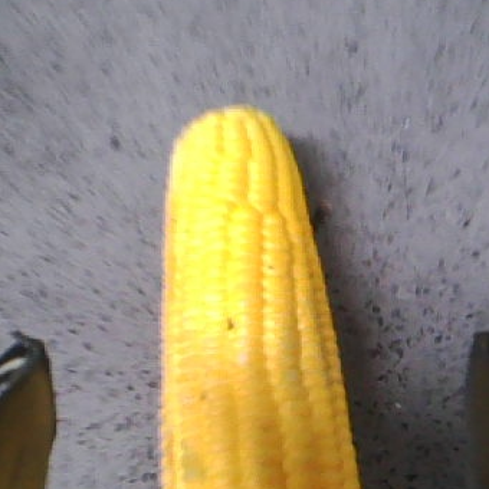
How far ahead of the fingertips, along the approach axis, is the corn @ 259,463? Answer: 1.3 in more.
